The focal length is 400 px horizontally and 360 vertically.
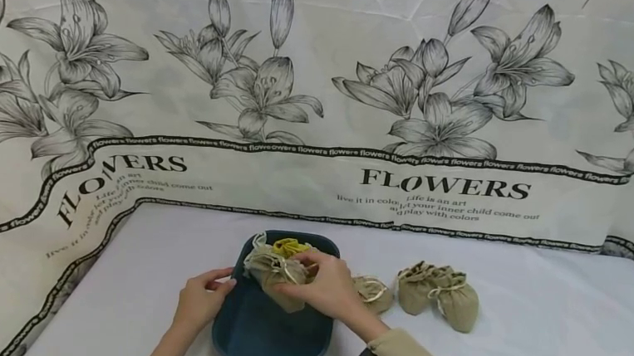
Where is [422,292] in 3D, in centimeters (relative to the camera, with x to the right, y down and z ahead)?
(16.6, 19.8, 65.2)

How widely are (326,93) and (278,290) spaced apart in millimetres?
322

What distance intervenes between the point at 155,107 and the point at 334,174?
327mm

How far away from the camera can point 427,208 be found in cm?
76.3

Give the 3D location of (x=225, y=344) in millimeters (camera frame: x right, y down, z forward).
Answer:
(-132, 266, 615)

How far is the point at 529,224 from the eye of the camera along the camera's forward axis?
0.756 m

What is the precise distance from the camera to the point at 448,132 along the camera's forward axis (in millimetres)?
627

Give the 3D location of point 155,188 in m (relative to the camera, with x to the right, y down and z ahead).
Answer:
(-0.318, 0.021, 0.802)

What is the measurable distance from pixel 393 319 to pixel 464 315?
0.353 ft

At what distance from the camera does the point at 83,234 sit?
0.692m

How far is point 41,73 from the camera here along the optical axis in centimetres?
54.6

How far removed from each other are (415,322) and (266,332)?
233 mm

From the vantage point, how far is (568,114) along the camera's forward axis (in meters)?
0.579

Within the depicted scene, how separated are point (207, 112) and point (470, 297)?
520mm

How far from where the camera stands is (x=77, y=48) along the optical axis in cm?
54.5

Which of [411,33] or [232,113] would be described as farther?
[232,113]

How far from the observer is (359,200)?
763mm

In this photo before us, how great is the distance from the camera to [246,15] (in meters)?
0.526

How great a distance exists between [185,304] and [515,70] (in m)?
0.576
